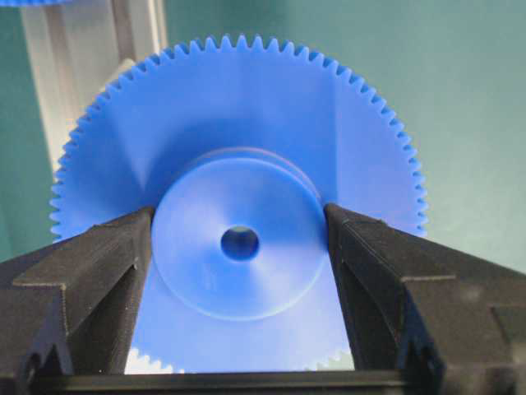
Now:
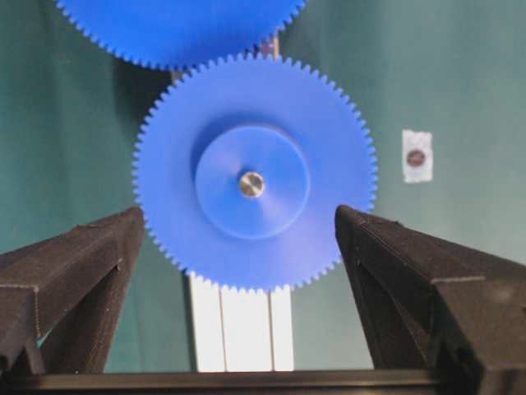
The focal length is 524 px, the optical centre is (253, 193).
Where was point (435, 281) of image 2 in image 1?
on the gripper
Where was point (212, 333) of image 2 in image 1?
hidden
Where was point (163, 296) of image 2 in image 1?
hidden
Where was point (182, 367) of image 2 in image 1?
hidden
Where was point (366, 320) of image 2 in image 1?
on the gripper
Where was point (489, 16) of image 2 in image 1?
out of view
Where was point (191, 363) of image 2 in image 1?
hidden
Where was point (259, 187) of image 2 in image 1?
moved
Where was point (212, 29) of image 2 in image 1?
out of view
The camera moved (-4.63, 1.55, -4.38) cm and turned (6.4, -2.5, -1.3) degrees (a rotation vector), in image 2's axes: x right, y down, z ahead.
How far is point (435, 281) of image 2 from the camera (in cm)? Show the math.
Same point in image 1: it moves with the camera, so can't triangulate
Depth by eye ≈ 9.6 cm
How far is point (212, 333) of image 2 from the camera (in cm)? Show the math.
Same point in image 1: hidden, so can't triangulate
Depth by eye ≈ 34.7 cm
